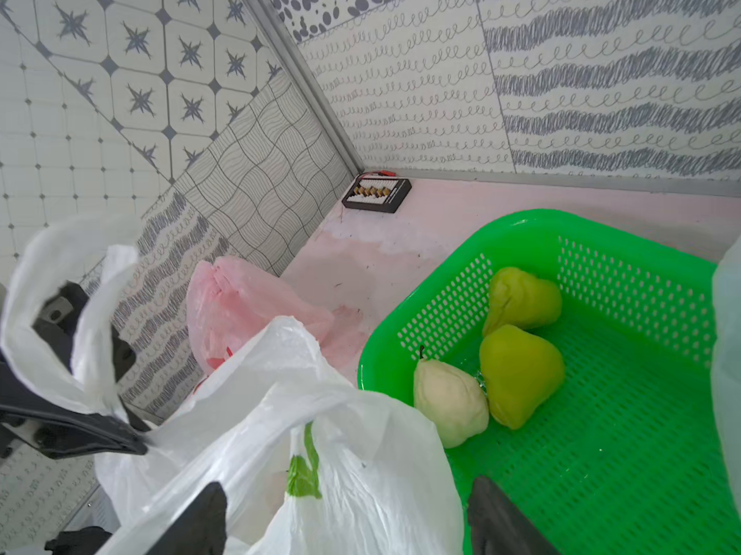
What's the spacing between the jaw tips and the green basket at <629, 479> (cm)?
The gap is 30.8 cm.

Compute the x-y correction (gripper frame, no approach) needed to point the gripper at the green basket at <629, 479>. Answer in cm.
The gripper should go 23.1 cm right and 15.8 cm down.

